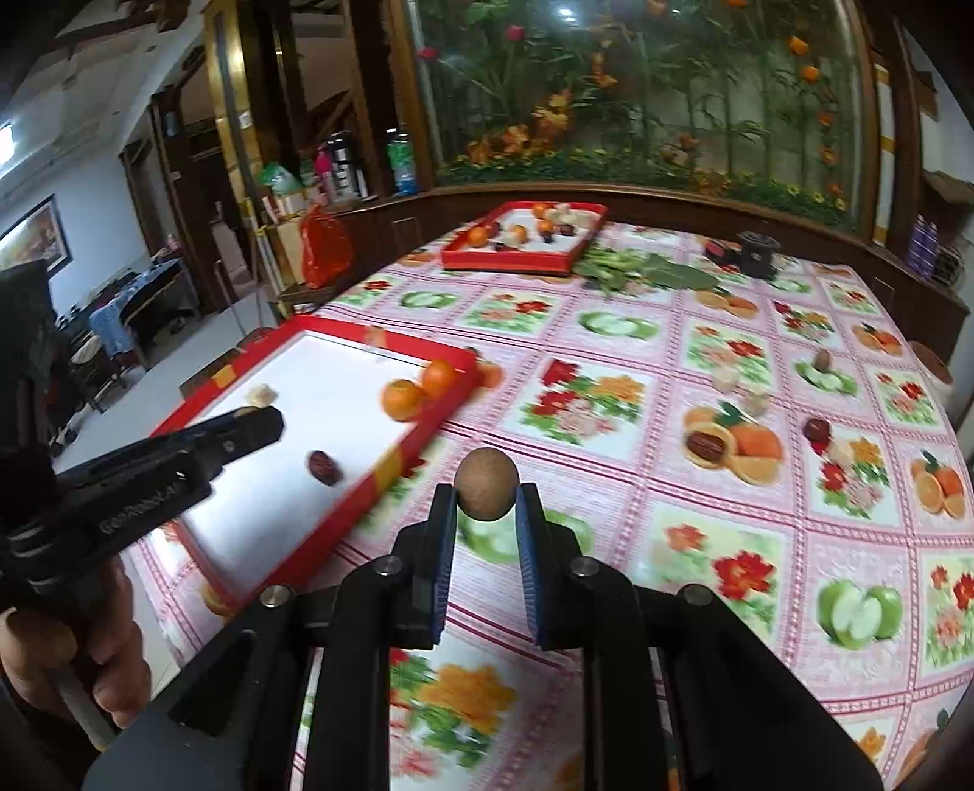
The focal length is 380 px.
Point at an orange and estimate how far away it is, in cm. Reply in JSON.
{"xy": [403, 399], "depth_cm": 26.1}
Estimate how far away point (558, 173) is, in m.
1.111
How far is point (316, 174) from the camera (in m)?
1.560
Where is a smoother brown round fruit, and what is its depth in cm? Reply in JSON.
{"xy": [485, 479], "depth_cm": 11.6}
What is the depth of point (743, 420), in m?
0.228
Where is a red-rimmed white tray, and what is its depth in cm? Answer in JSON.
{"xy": [268, 522], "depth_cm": 20.9}
